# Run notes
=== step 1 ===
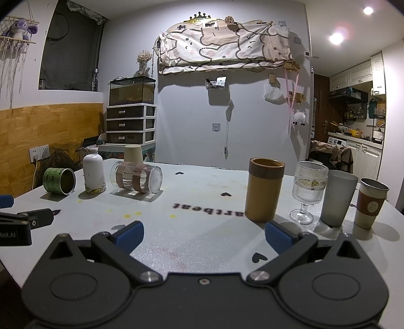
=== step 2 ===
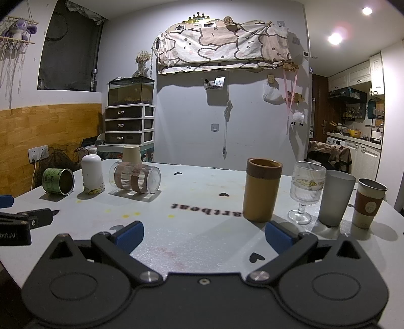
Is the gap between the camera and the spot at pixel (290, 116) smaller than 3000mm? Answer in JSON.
{"value": true}
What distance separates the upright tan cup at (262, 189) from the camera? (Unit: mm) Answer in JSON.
{"value_mm": 347}
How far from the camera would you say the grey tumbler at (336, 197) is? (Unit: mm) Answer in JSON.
{"value_mm": 322}
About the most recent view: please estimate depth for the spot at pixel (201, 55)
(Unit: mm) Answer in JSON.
{"value_mm": 1109}
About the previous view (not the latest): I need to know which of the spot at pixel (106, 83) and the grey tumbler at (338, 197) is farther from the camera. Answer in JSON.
{"value": "spot at pixel (106, 83)"}
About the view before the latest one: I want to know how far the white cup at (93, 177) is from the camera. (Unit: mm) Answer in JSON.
{"value_mm": 437}
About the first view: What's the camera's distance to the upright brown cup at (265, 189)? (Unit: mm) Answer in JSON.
{"value_mm": 344}
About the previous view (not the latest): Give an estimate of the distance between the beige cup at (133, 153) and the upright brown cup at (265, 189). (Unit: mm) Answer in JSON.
{"value_mm": 416}
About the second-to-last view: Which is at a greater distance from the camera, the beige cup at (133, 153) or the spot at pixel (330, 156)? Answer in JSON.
{"value": "spot at pixel (330, 156)"}
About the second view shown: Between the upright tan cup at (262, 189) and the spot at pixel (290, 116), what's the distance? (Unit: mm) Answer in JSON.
{"value_mm": 1004}
